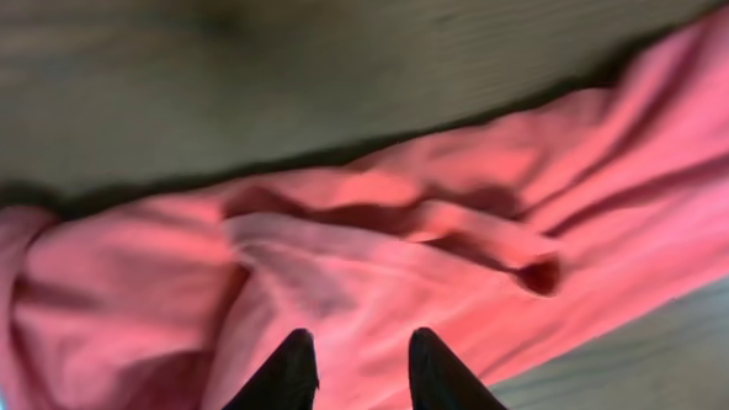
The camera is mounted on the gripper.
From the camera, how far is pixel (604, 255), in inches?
9.4 inches

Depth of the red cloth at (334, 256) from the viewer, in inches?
8.1 inches

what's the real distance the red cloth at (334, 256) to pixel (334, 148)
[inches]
2.4 inches

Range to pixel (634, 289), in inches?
10.7 inches

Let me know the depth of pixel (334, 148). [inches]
8.8 inches

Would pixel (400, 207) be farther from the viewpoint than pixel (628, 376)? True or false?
false

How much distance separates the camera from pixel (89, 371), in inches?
7.3 inches

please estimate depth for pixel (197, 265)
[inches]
8.0 inches

